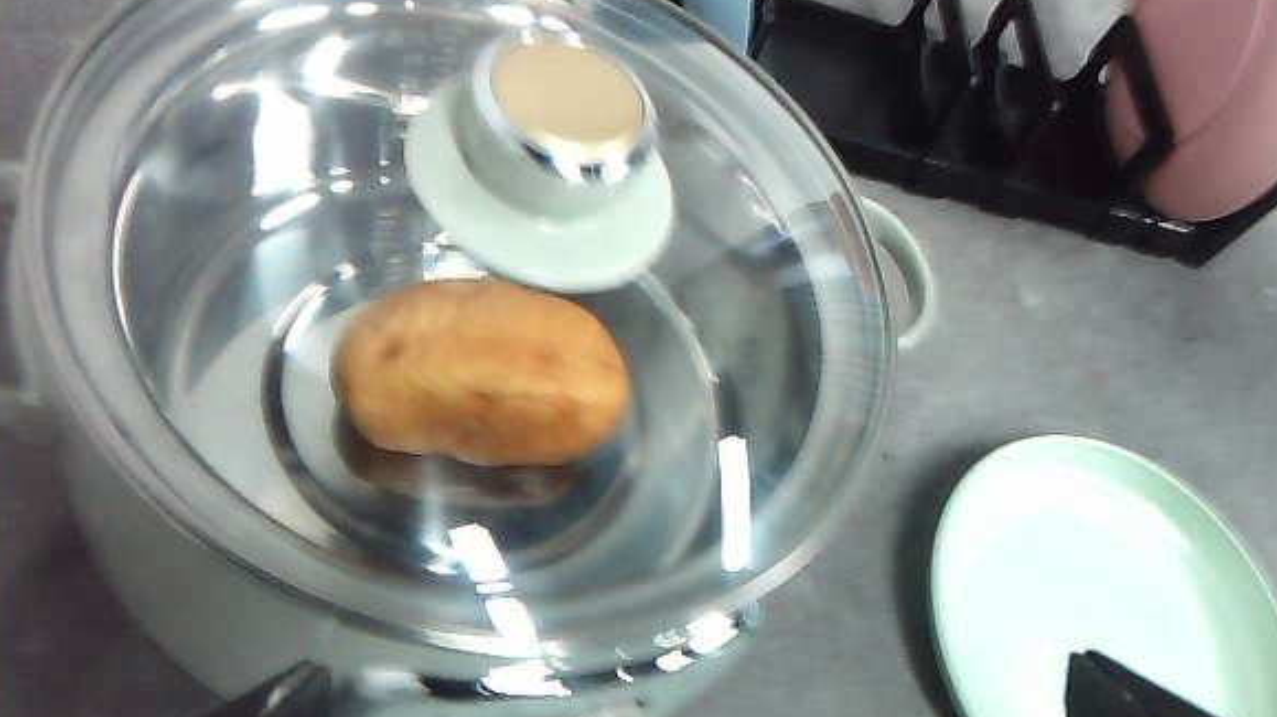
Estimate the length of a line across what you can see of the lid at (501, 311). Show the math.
Actual size ≈ 23.8 cm
Opposite edges: (75, 63), (837, 507)
Apparent size = sqrt((837 - 75)^2 + (507 - 63)^2) = 882 px
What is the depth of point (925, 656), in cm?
44.1
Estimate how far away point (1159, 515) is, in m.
0.52
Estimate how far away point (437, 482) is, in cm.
35.5
